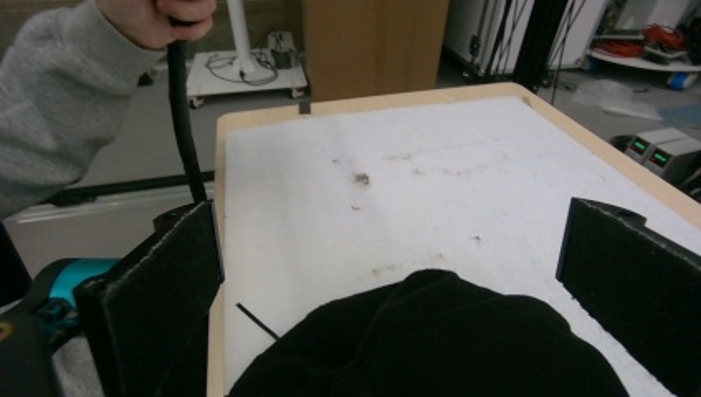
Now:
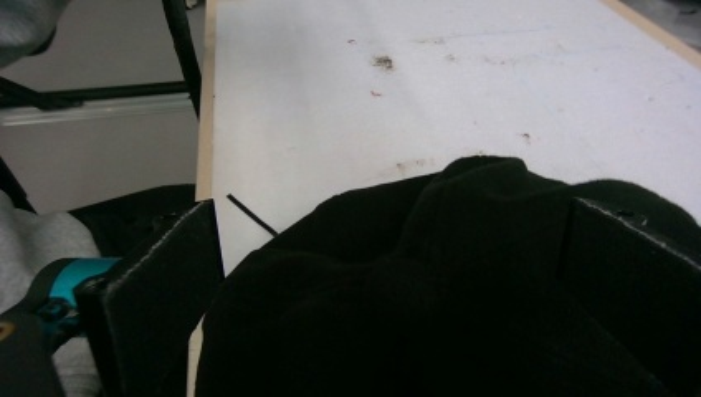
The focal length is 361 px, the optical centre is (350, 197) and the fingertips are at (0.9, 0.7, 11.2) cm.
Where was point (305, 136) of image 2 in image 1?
[298, 249]
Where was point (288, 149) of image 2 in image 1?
[284, 261]
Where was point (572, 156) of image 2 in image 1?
[514, 254]
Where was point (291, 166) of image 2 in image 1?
[287, 276]
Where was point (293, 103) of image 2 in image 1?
[287, 220]
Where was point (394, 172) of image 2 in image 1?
[370, 277]
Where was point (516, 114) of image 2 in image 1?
[469, 220]
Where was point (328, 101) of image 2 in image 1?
[316, 217]
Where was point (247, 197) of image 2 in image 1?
[252, 305]
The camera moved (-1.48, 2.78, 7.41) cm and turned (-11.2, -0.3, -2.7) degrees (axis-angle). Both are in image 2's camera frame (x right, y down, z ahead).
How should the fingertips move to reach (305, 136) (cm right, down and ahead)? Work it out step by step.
Match in image 1: (298, 249)
Lens distortion: small
Without the rotation = (298, 249) rotated by (11.2, 0.3, 2.7) degrees = (300, 176)
Parallax in y = 176 − 136 = 40 px
Pixels from centre = 176 − 197 = -21 px
Depth = (focal length × move down − pixels from centre × move ahead) ÷ parallax = (361 × 2.78 − (-21) × 7.41) ÷ 40 = (1003.58 − (-155.61)) ÷ 40 = 1159.19 ÷ 40 = 29.0 cm
Right of the camera = (x − centre x) × depth ÷ focal length = (305 − 350) × 29.0 ÷ 361 = -3.6 cm
Down from the camera = (y − centre y) × depth ÷ focal length = (136 − 197) × 29.0 ÷ 361 = -4.9 cm
From the fingertips = (right, down, depth) − fingertips = (-3.6, -4.9, 29.0) − (0.9, 0.7, 11.2) = (-4.5, -5.6, 17.8) cm
Between the fingers? no
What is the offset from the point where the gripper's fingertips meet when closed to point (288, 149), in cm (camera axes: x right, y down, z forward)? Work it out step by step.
Match in image 1: (284, 261)
Lens distortion: small
Without the rotation = (284, 261) rotated by (11.2, 0.3, 2.7) degrees = (286, 187)
Parallax in y = 187 − 149 = 38 px
Pixels from centre = 187 − 197 = -10 px
Depth = (focal length × move down − pixels from centre × move ahead) ÷ parallax = (361 × 2.78 − (-10) × 7.41) ÷ 38 = (1003.58 − (-74.1)) ÷ 38 = 1077.68 ÷ 38 = 28.4 cm
Right of the camera = (x − centre x) × depth ÷ focal length = (288 − 350) × 28.4 ÷ 361 = -4.9 cm
Down from the camera = (y − centre y) × depth ÷ focal length = (149 − 197) × 28.4 ÷ 361 = -3.8 cm
From the fingertips = (right, down, depth) − fingertips = (-4.9, -3.8, 28.4) − (0.9, 0.7, 11.2) = (-5.8, -4.5, 17.2) cm
Between the fingers? no
